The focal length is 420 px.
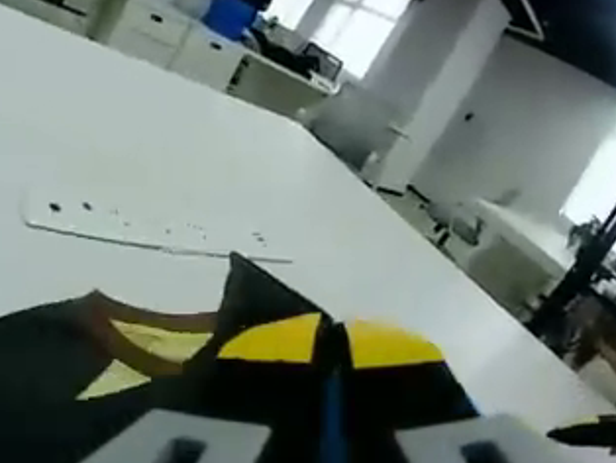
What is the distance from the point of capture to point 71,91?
1.546ft

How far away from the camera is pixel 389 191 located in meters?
4.61

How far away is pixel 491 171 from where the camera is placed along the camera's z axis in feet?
14.84

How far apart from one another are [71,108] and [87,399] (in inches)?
15.05

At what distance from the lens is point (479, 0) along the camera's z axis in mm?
3505

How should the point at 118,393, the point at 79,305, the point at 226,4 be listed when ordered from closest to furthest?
the point at 118,393 < the point at 79,305 < the point at 226,4

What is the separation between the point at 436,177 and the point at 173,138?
4799mm

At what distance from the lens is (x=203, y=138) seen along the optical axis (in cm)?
61.4

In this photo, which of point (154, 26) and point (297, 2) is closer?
point (154, 26)

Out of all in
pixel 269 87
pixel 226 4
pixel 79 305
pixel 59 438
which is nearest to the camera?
pixel 59 438

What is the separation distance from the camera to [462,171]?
15.607 feet

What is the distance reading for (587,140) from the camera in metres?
3.81

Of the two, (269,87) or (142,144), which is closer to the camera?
(142,144)

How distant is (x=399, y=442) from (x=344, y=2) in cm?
617.4

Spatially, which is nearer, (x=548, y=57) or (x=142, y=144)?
(x=142, y=144)

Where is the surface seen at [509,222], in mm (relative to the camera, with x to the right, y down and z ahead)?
(1083, -11, 2060)

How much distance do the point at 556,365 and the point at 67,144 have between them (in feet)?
2.54

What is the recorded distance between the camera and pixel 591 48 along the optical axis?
348.6 centimetres

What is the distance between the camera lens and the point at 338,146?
2819 mm

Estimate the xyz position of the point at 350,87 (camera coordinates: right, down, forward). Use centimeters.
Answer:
(31.6, -107.3, 294.6)

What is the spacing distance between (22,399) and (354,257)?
445mm

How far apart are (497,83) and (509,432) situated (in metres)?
5.36

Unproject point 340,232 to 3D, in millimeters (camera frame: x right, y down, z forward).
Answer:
(47, 2, 607)
